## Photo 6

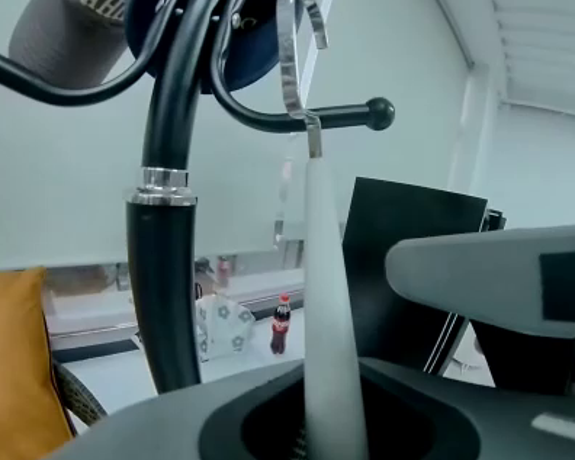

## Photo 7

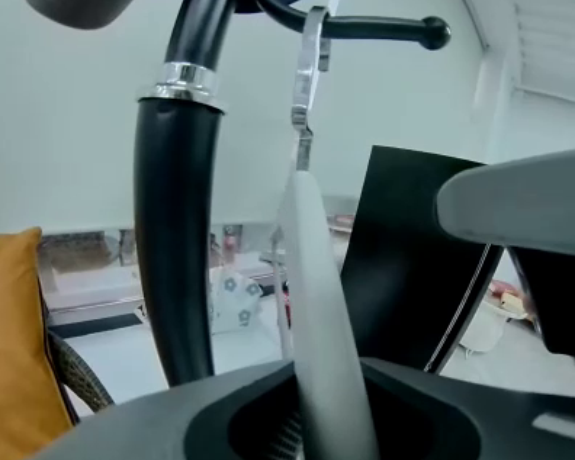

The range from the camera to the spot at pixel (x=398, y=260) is fifty-two centimetres.
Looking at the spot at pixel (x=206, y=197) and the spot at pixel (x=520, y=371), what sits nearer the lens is the spot at pixel (x=206, y=197).
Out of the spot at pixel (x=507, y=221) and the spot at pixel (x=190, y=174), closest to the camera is the spot at pixel (x=507, y=221).
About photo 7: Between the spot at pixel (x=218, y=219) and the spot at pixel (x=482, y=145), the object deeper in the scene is the spot at pixel (x=482, y=145).
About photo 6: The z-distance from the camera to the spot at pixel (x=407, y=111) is one hundred six centimetres.
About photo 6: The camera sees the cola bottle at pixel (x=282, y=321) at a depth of seventy-one centimetres.
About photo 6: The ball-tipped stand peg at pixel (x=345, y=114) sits thirteen centimetres from the camera.
